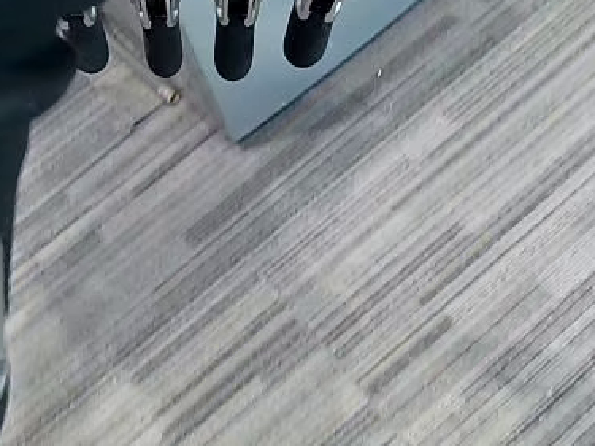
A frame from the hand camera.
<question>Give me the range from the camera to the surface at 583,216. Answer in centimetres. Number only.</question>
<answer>71.5</answer>
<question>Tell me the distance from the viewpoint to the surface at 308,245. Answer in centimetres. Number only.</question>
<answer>72.8</answer>
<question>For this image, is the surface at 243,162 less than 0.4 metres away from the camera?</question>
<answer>no</answer>
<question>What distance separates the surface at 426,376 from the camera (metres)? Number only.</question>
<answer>0.661</answer>
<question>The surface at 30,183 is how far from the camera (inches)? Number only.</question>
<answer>31.6</answer>
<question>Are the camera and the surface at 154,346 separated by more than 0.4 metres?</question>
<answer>yes</answer>
